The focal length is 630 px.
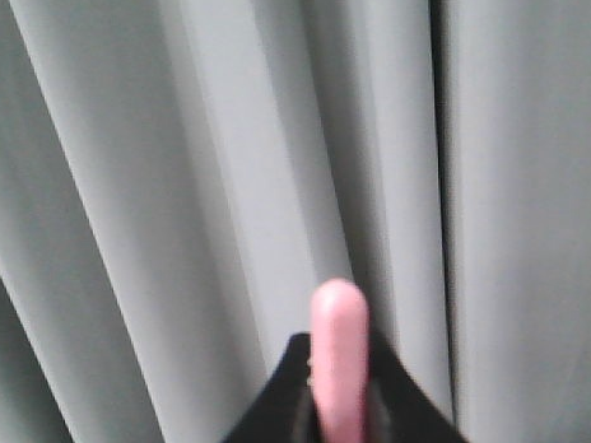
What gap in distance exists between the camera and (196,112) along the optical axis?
1.419 feet

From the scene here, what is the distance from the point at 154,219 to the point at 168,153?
0.163 ft

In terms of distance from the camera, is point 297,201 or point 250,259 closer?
point 297,201

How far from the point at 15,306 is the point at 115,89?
0.670 ft

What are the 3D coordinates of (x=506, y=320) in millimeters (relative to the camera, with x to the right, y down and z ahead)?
(150, 70, 443)

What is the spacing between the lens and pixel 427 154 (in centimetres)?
39.4

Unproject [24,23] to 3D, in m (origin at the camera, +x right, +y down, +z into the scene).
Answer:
(-0.163, -0.120, 0.389)

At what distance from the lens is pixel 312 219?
423mm

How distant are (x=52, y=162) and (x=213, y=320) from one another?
17.1 cm

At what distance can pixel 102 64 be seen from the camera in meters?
0.412

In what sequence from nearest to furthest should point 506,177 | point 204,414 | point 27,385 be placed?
point 506,177 → point 204,414 → point 27,385

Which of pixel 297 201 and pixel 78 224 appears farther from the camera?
pixel 78 224

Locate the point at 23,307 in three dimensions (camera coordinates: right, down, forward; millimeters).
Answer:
(-209, 66, 503)

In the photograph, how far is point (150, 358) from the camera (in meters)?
0.494

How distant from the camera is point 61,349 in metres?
0.524

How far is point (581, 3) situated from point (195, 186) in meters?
0.283

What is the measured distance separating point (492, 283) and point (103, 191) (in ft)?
0.906

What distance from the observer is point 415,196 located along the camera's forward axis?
1.324 feet

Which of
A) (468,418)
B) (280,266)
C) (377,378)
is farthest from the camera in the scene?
(468,418)

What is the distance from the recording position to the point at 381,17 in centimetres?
35.6

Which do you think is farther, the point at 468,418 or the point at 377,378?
the point at 468,418

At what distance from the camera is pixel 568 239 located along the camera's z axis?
43.5cm

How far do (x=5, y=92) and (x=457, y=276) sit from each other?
0.343m
